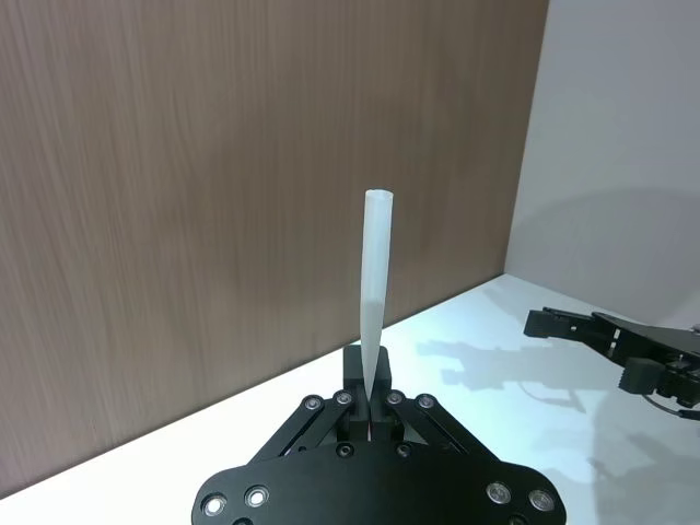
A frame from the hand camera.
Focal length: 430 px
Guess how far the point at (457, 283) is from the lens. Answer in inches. Around 33.0 inches
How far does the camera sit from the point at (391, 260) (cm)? Around 68.7 centimetres
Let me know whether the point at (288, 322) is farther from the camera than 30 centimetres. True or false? True
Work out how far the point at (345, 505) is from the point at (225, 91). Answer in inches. Around 16.1 inches
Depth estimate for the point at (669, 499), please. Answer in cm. Around 42.5 centimetres
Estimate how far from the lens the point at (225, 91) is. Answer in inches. Around 16.8 inches
